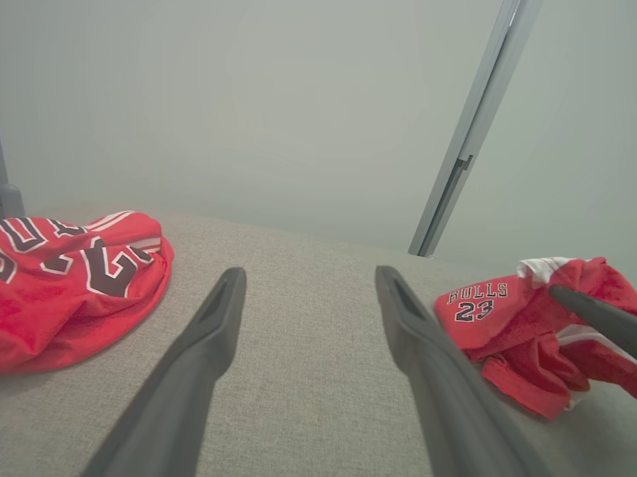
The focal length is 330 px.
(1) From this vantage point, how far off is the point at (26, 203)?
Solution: About 27.2 inches from the camera.
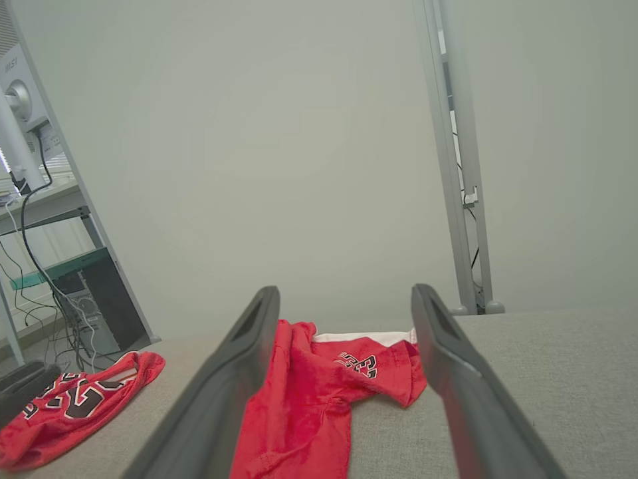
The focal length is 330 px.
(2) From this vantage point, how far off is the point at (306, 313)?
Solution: About 32.5 inches from the camera.
